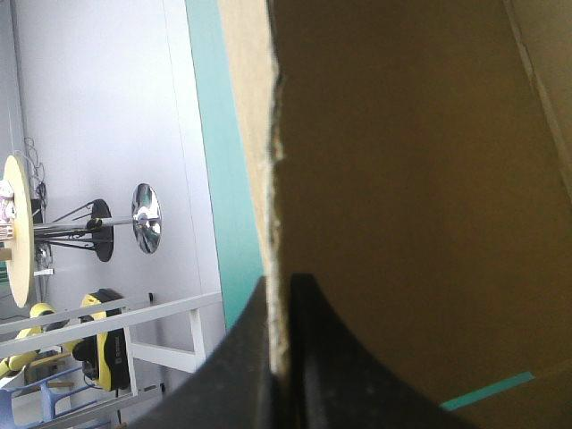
which of the spot at pixel <179, 343> and the spot at pixel <21, 346> does the camera see from farther away

The spot at pixel <179, 343>.

Does the spot at pixel <103, 247> sit beyond the 1.5 metres mark from the camera?

Yes.

Need to know if the spot at pixel <176, 65> is further from the camera than the spot at pixel <94, 273>.

No.

In this picture, how far from the camera is the spot at pixel <166, 349> in metres? Roughly is fine.

Around 1.9 metres.

